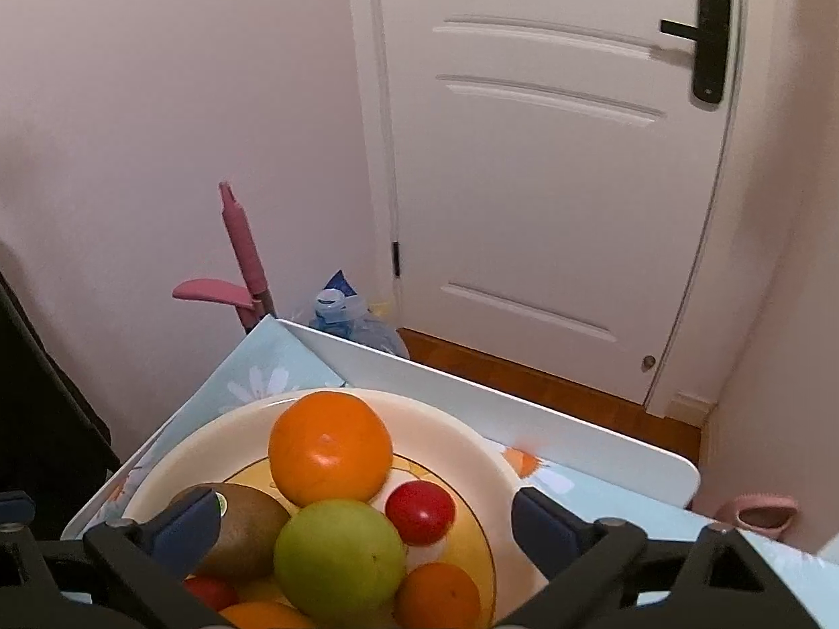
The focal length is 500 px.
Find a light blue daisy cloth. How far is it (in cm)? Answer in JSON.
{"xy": [267, 364], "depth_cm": 29.4}
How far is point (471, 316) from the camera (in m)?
1.357
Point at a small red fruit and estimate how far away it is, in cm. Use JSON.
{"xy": [420, 509], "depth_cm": 22.2}
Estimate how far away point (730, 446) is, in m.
0.868
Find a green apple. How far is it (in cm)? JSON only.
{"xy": [339, 554], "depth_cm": 18.1}
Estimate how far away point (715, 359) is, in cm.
100.5
